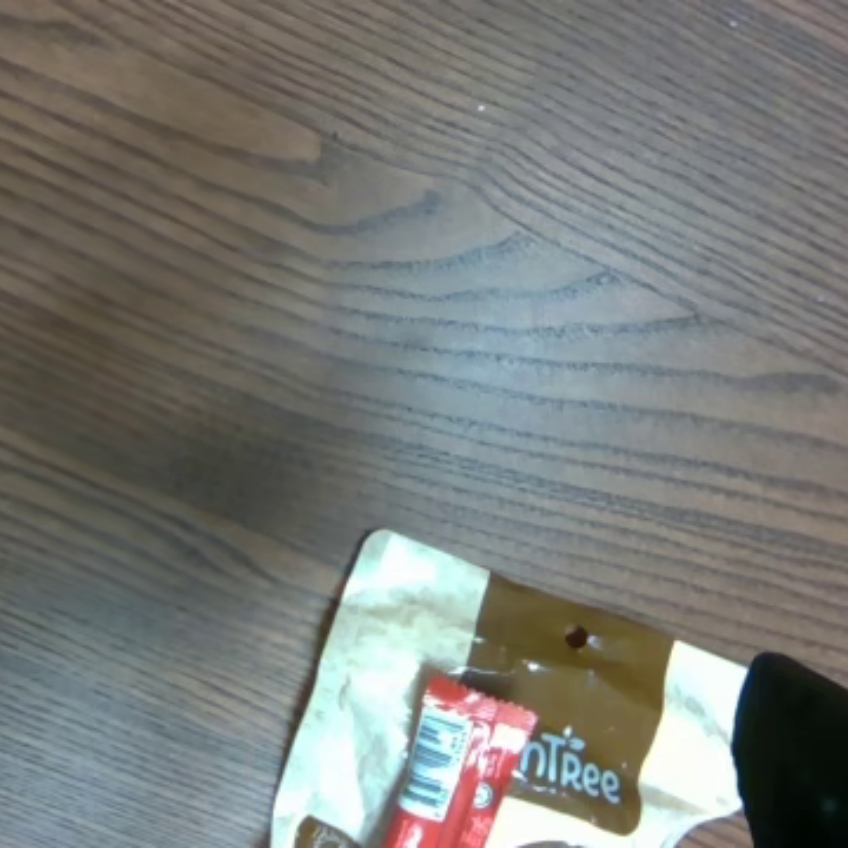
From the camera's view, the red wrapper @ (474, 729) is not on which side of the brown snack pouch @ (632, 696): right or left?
right
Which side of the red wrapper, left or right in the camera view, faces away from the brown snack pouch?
left
